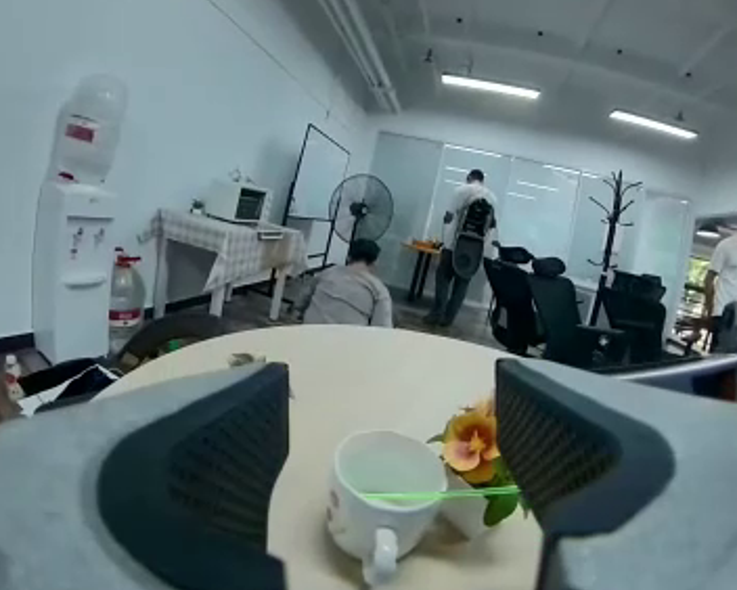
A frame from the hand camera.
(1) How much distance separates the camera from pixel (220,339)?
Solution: 22.1 inches, roughly.
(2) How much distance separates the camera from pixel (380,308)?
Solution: 72.5 inches, roughly.
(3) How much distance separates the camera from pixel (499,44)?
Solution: 111.5 inches, roughly.
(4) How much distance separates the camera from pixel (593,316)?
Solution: 78.9 inches, roughly.
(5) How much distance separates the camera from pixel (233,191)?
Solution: 74.3 inches, roughly.
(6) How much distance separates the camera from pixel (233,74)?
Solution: 72.0 inches, roughly.
